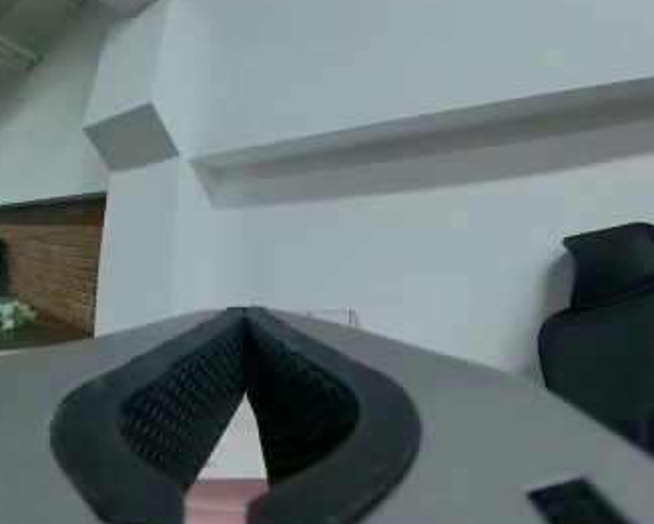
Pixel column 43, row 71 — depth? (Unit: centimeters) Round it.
Around 141 centimeters.
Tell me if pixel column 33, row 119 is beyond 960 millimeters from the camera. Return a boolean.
True
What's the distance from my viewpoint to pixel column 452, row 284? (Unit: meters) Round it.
Around 0.84 meters.
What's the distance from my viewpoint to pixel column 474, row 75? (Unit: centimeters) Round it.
Around 65 centimeters.
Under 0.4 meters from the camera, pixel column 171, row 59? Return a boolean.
False
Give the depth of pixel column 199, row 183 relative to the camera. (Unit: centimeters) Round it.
Around 96 centimeters.
